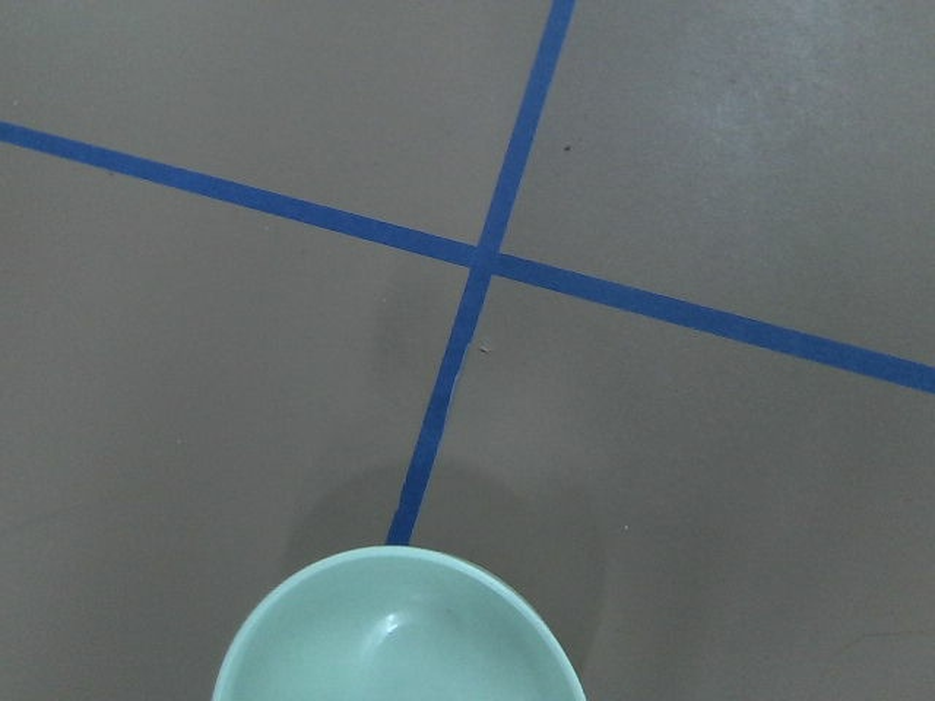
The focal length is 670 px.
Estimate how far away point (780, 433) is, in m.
0.272
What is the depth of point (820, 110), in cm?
27.9
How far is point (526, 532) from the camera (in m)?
0.285
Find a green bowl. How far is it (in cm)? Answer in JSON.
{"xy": [374, 624], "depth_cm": 28.0}
